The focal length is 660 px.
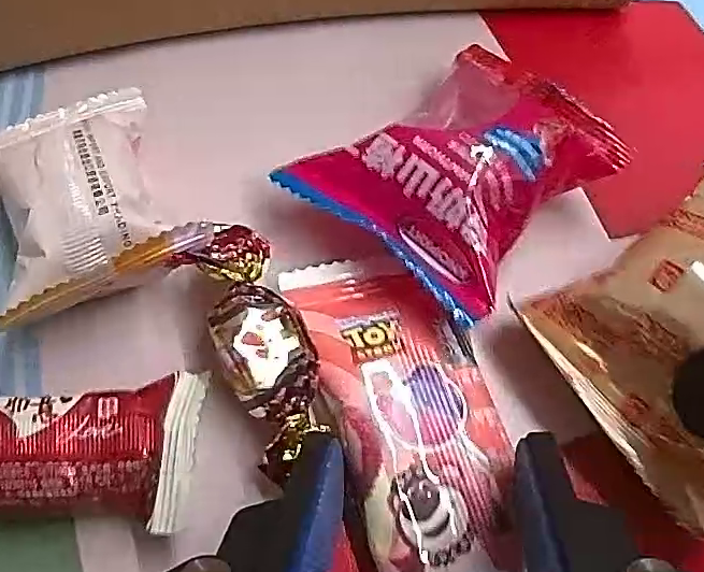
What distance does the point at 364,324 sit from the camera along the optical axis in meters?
0.14

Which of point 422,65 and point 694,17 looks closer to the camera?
point 422,65

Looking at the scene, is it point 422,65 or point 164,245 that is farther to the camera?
point 422,65

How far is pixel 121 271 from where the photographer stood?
0.13 metres

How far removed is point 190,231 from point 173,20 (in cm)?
8.7

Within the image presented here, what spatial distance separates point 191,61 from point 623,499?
166 mm

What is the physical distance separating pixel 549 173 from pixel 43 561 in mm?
139

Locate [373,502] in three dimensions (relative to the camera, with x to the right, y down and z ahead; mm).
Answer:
(3, 40, 118)

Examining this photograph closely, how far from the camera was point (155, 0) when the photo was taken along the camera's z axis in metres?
0.17

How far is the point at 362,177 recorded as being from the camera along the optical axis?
141 mm

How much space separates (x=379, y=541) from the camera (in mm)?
115

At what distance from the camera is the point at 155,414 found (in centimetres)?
12.0

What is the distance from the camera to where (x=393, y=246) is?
13.6cm

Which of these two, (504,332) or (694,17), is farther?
(694,17)

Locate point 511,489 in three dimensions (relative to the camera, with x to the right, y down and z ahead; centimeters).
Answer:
(2.9, 3.9, 11.8)

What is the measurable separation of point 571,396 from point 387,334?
4.5 centimetres

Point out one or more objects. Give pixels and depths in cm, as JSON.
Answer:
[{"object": "long red stick pack", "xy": [437, 523], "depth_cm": 11.5}, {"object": "dark red packet", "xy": [56, 458], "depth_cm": 11.1}, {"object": "magenta pouch", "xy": [470, 200], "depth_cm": 13.4}, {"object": "foil-twisted candy", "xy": [255, 345], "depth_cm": 12.8}, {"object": "white wrapped cake", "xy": [67, 205], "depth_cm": 12.9}]

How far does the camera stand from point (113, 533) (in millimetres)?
120
